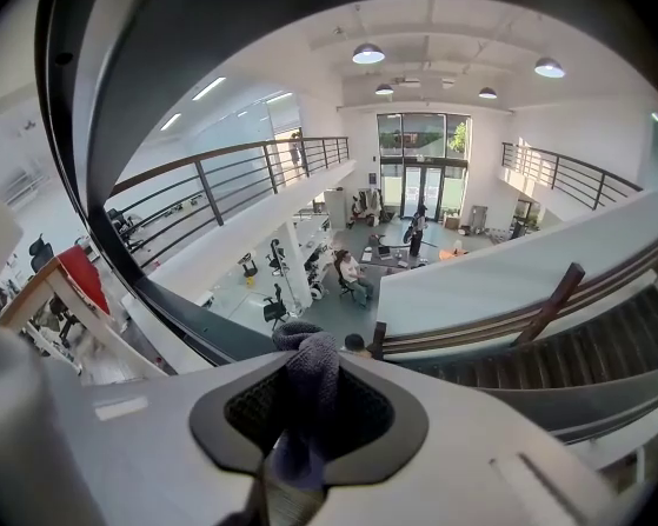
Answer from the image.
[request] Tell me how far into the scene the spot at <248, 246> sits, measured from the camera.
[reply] It's 84.0 inches away.
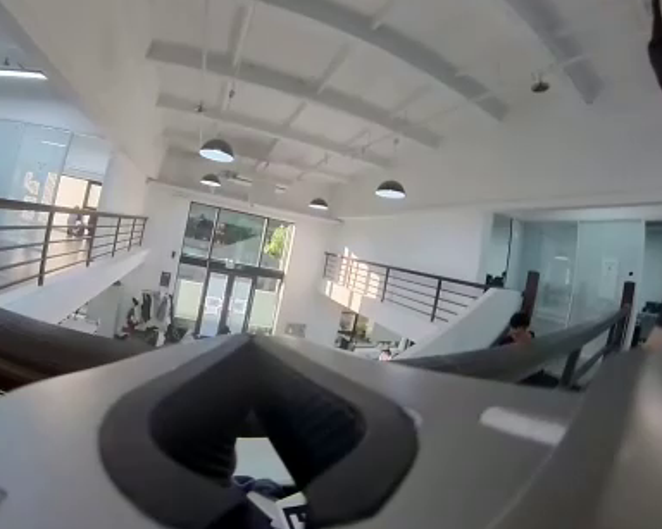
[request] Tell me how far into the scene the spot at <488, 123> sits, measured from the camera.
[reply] It's 151.8 inches away.
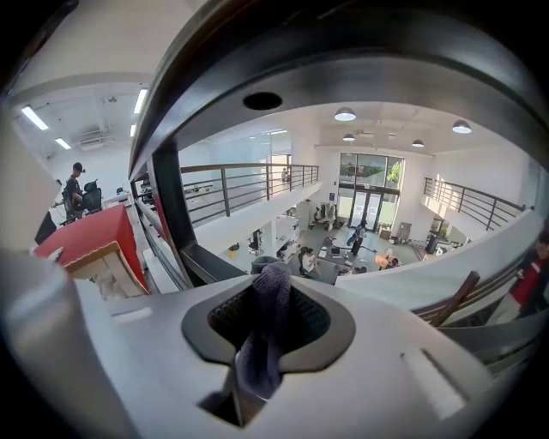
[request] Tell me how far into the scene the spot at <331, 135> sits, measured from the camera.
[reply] It's 213.1 inches away.
